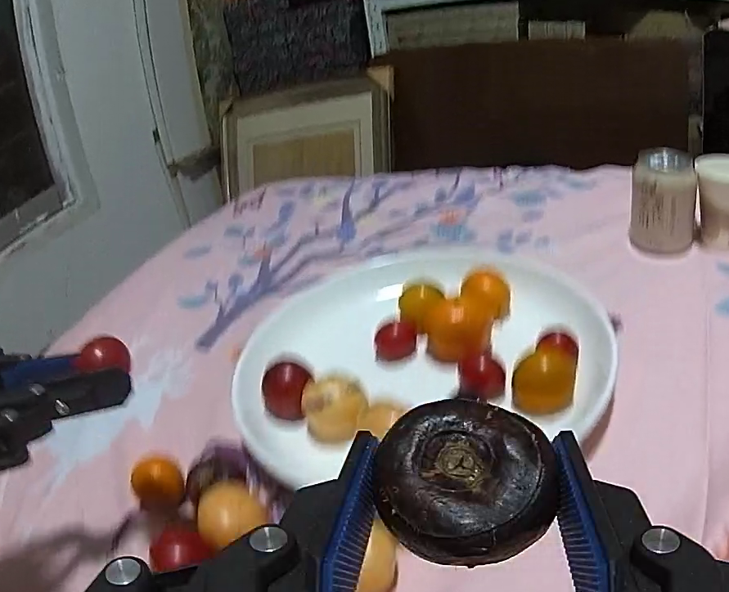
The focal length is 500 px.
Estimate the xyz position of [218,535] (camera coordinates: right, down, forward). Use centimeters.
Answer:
(-8.2, 12.3, 23.7)

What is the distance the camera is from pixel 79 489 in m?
0.32

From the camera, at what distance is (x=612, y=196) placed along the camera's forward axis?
0.54m

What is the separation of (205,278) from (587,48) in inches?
43.58

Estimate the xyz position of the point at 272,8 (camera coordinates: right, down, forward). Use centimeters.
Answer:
(-36.4, -98.3, 152.6)

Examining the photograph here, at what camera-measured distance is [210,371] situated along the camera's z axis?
16.45 inches

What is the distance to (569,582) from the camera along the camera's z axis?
0.631 feet

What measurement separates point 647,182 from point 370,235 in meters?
0.31

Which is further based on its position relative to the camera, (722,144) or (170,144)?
(170,144)

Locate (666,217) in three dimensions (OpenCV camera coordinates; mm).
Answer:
(273, -76, 398)

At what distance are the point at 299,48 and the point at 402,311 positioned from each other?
4.840 ft

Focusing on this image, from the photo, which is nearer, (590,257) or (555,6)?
(590,257)

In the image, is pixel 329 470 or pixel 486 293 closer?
pixel 329 470

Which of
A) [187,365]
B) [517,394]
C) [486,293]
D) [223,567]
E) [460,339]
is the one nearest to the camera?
[223,567]

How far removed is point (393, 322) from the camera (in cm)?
36.0

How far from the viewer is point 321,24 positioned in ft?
4.86

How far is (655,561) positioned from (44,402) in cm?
20.4

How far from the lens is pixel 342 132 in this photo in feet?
4.78

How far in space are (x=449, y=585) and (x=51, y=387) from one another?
0.20 m

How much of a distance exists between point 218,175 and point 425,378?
5.353ft

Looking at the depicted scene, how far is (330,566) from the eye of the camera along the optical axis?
0.07 metres

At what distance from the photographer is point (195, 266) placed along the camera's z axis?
608mm

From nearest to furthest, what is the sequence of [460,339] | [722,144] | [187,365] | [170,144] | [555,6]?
[460,339], [187,365], [722,144], [555,6], [170,144]
